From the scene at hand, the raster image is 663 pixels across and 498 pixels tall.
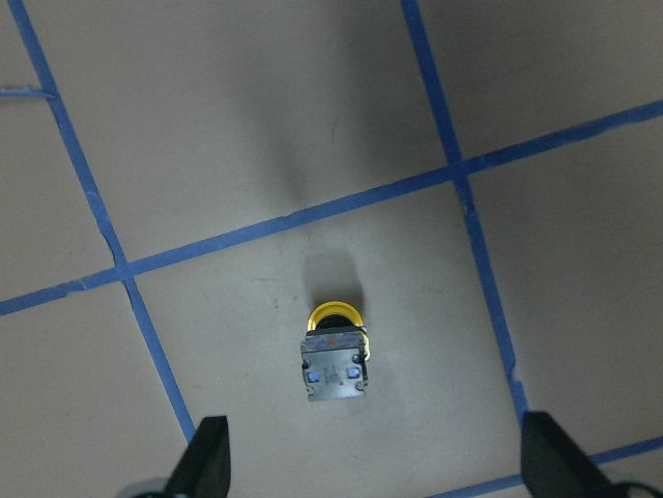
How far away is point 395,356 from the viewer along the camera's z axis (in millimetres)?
356

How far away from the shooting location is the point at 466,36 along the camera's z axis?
30.5 cm

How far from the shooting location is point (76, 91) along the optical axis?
1.046ft

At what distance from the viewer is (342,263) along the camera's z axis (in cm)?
34.1

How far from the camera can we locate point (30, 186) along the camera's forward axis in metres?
0.334

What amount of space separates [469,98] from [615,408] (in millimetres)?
252

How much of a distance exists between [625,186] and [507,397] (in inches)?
6.72

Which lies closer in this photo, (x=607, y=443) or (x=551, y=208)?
(x=551, y=208)

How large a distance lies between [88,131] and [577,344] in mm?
372

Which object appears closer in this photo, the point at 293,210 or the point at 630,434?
the point at 293,210

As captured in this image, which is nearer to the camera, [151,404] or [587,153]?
[587,153]

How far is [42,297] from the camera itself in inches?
13.93

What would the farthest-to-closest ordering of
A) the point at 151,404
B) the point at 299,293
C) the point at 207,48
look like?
the point at 151,404, the point at 299,293, the point at 207,48

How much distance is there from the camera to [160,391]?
1.203 feet

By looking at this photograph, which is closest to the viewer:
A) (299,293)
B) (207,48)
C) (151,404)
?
(207,48)

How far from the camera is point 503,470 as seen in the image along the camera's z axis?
374 mm

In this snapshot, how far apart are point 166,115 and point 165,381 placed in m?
0.194

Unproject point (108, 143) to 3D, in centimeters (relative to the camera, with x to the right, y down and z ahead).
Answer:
(-15.6, -7.0, 32.6)

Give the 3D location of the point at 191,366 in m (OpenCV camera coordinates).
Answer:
(-0.111, 0.088, 0.362)

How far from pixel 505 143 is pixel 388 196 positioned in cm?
8.3

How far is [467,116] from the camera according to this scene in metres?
0.316

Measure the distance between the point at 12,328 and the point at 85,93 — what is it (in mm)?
183

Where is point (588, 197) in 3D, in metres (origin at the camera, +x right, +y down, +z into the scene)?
(0.167, -0.034, 0.325)
